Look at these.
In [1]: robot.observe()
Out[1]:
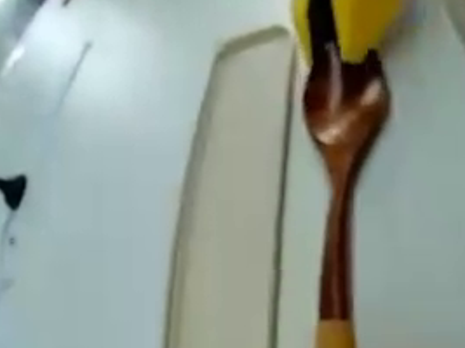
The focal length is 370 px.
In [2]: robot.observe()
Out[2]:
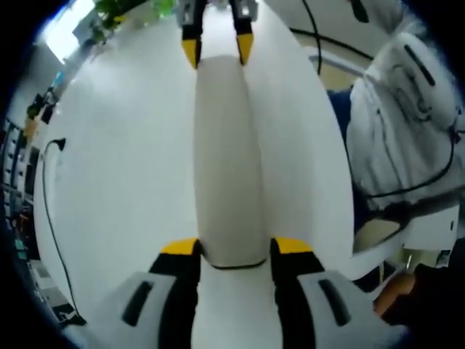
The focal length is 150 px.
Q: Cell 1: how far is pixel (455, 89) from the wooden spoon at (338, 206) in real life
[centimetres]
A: 7.5 centimetres.
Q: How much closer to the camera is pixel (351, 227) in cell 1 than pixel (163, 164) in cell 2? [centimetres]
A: 2.3 centimetres.
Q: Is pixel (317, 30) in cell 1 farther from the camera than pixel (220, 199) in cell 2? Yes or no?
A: Yes.
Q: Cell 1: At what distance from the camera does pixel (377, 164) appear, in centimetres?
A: 14.1 centimetres.
